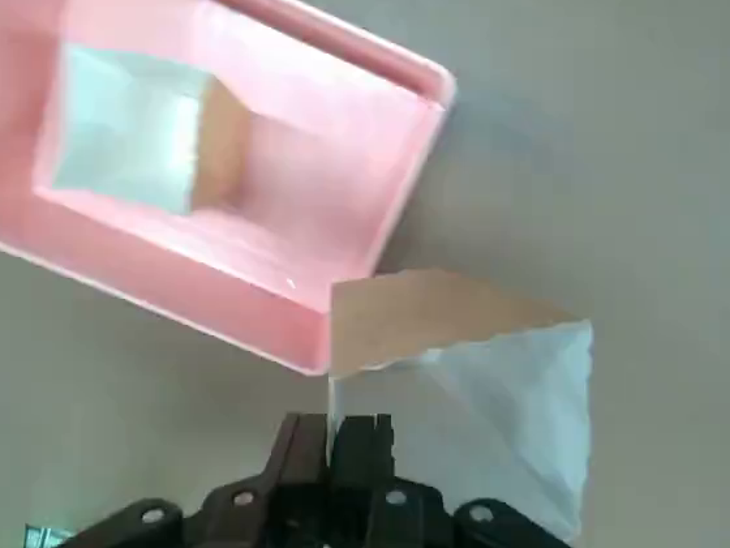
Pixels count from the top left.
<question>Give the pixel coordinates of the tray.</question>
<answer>(x=144, y=128)</answer>
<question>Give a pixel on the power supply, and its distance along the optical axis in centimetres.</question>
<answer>I can't answer that: there isn't a power supply in the photo.</answer>
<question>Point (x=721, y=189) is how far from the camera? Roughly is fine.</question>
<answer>It's roughly 42 centimeters from the lens.</answer>
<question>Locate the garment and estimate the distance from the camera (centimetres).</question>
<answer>I don't see any garment in this image.</answer>
